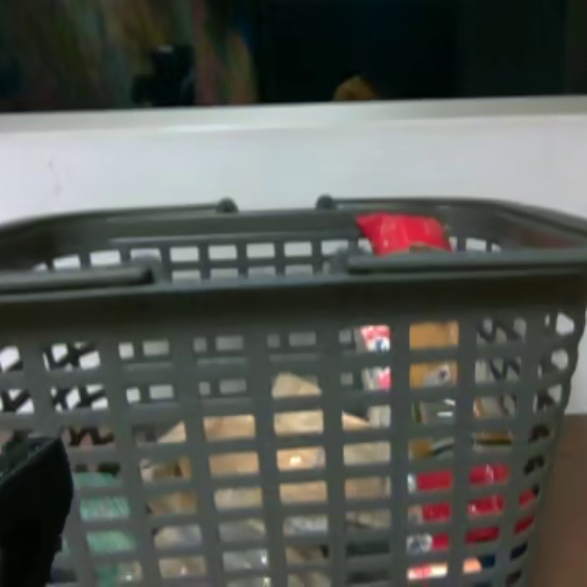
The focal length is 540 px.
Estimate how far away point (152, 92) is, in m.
0.62
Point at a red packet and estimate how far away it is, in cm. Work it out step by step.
Location: (403, 234)
Edge pixels: (365, 235), (444, 229)
Span in pixels = √((444 − 365)² + (235 − 229)²) = 79 px
Real span ≈ 7.2 cm
Depth = focal length × real span ÷ span in pixels = 540 × 7.2 ÷ 79 = 49.2 cm
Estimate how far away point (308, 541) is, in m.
0.31
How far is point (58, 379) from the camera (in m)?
0.25
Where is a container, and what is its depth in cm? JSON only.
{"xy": [257, 374], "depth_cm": 26.4}
